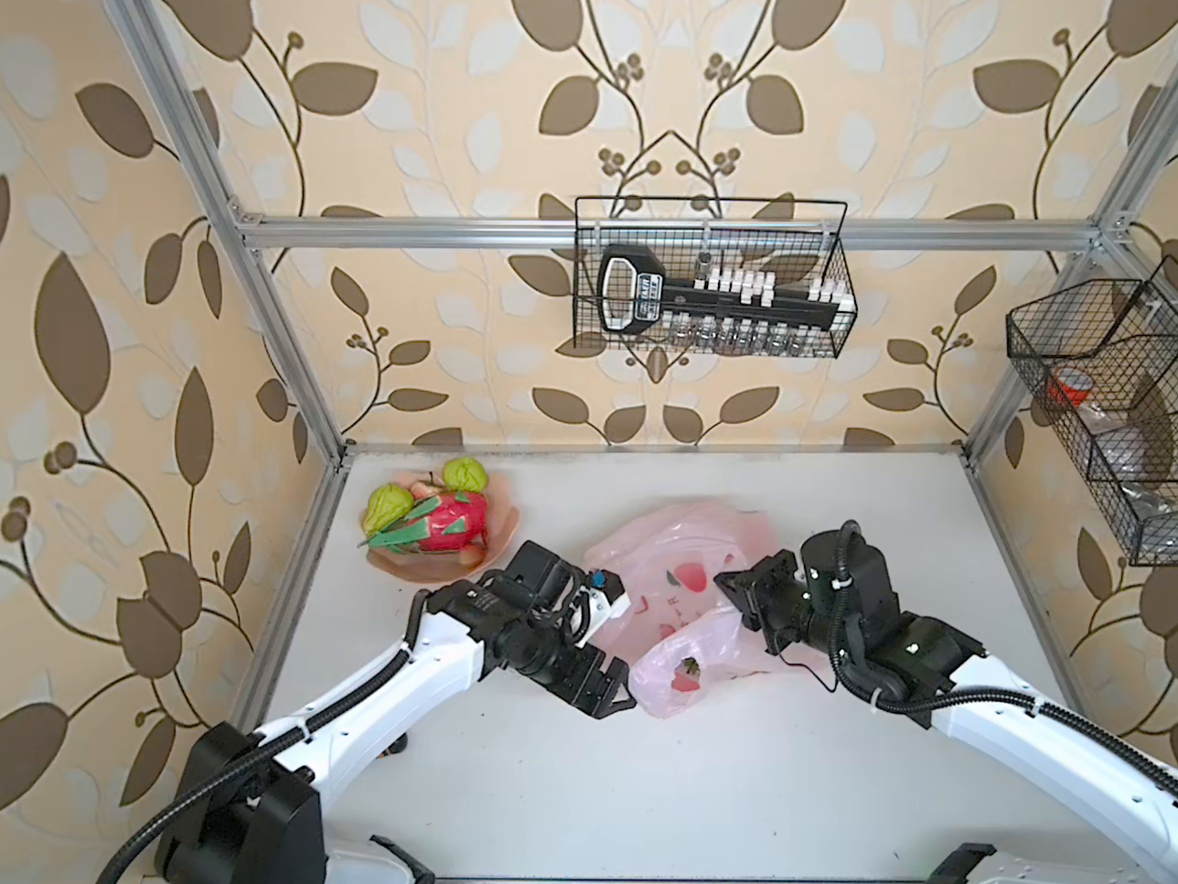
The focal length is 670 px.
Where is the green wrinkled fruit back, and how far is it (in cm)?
(465, 474), 106.8 cm
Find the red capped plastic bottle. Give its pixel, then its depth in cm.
(1073, 382), 89.3 cm
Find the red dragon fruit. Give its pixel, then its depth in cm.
(453, 520), 101.3 cm
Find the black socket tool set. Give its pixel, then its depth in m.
(786, 315), 0.860 m
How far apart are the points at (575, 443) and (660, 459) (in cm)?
16.3
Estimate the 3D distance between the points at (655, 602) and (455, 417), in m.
0.497
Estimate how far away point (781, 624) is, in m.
0.676
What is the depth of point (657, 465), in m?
1.231
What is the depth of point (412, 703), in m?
0.515
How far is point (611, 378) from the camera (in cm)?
114.3
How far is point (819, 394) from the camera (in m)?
1.172
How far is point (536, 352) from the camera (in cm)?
110.3
